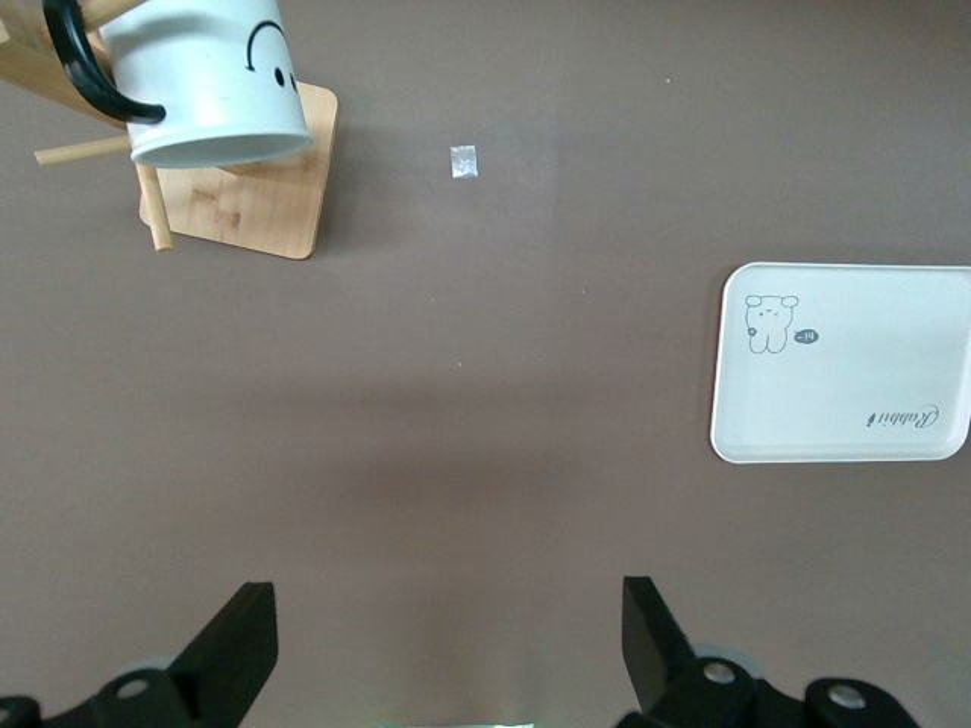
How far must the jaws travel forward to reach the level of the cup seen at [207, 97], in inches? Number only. 5.3
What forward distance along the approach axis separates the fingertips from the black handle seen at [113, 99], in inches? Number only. 4.6
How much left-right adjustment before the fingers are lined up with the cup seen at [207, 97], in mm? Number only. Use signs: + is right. -127
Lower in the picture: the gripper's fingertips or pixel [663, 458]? the gripper's fingertips
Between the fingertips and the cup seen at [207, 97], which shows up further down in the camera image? the fingertips
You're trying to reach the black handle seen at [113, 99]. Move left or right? left
